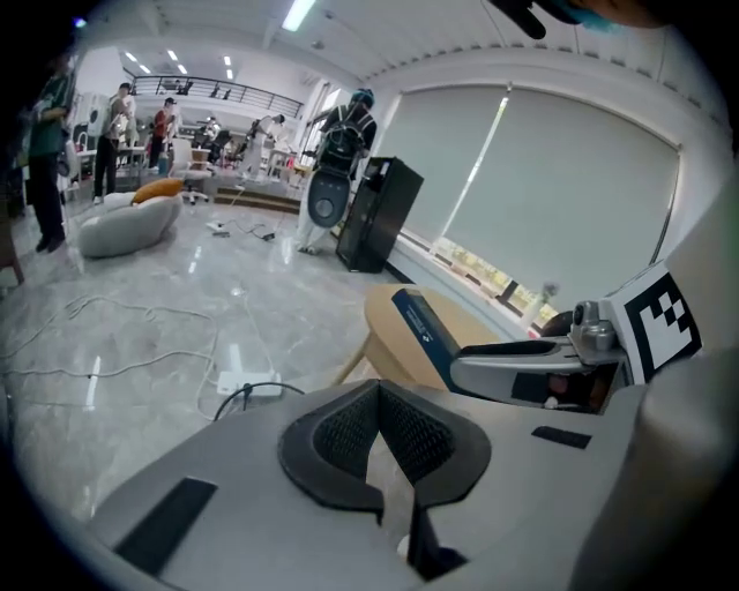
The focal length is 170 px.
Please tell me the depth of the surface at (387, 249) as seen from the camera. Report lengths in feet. 5.5 ft.
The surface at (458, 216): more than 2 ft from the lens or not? Yes.
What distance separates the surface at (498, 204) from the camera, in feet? 4.1 ft.
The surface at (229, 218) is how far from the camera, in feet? 5.2 ft.
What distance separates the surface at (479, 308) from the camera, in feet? 4.1 ft.
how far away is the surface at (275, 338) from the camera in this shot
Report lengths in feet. 2.3 ft.
